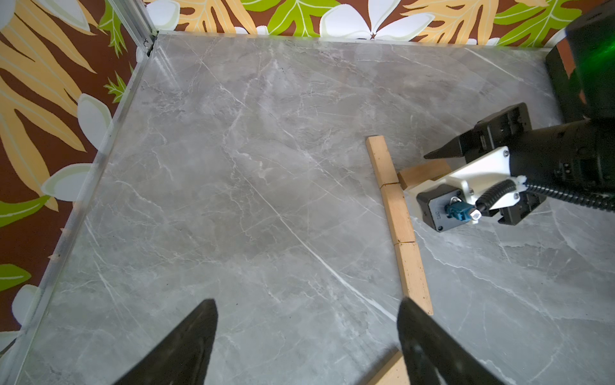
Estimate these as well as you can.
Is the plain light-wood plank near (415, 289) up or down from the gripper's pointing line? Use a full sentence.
In gripper coordinates, pointing straight at the plain light-wood plank near (415, 289) requires the gripper to move down.
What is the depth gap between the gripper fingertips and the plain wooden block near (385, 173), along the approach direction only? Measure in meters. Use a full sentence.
The remaining forward travel before the fingers are even with the plain wooden block near (385, 173) is 0.220 meters.
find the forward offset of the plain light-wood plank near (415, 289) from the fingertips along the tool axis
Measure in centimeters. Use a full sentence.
The axial distance from the jaws to the plain light-wood plank near (415, 289) is 11.1 centimeters.
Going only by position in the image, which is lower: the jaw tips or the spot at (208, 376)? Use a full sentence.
The spot at (208, 376) is lower in the image.
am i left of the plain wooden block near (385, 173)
Yes.
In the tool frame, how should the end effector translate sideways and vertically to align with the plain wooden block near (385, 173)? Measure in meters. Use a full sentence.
Aligning the claw with the plain wooden block near (385, 173) in the gripper's frame takes 0.112 meters to the right and 0.030 meters down.
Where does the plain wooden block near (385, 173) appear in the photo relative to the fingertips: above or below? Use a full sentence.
In the photo, the plain wooden block near (385, 173) is above the fingertips.
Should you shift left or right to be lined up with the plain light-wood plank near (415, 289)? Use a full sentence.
Relative to my fingers, the plain light-wood plank near (415, 289) is on my right.
